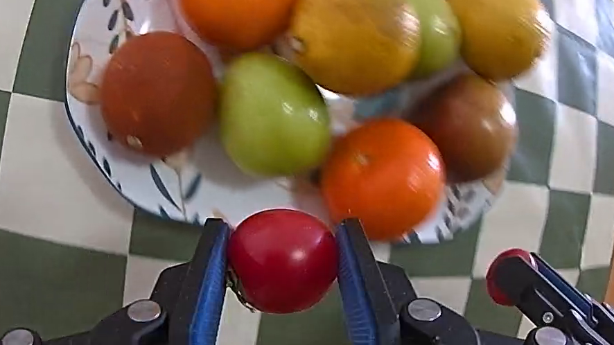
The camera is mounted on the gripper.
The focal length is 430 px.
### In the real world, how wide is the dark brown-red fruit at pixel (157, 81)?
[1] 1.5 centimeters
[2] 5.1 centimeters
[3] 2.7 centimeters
2

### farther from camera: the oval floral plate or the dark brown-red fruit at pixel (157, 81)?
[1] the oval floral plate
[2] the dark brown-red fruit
1

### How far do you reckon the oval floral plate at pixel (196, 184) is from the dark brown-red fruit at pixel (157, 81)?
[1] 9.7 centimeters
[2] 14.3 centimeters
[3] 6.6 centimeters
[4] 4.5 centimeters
3

